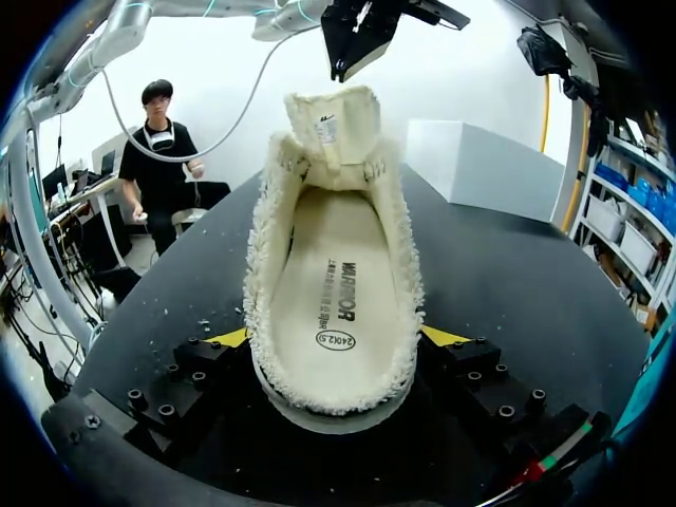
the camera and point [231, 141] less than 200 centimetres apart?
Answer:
Yes.
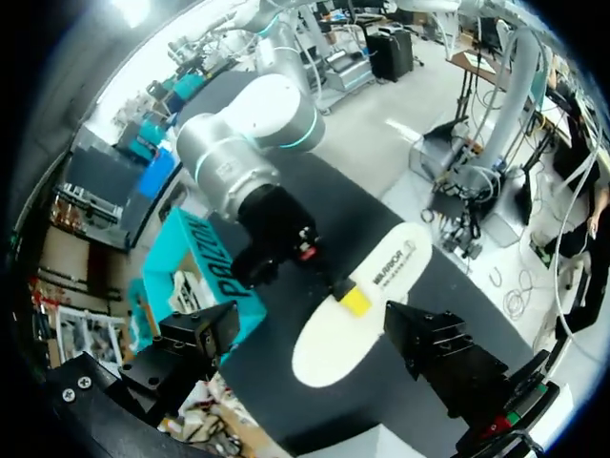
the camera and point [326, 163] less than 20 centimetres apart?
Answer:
No.
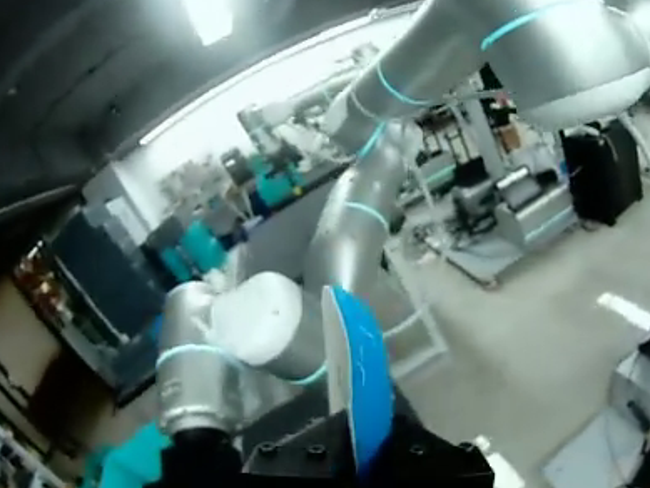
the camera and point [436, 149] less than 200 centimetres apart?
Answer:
No.
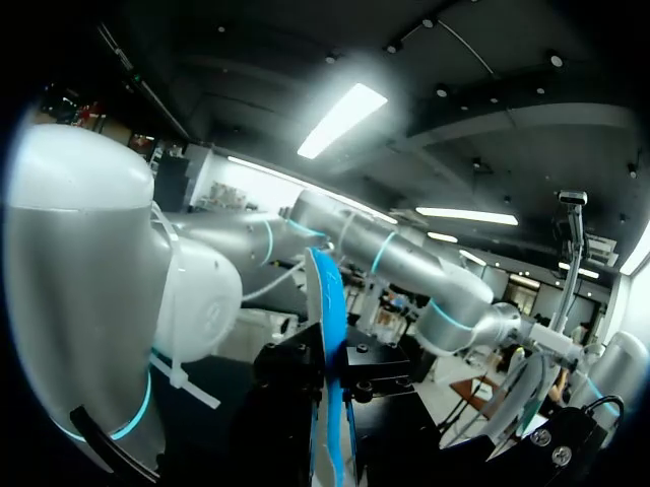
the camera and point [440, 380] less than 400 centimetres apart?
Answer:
Yes.
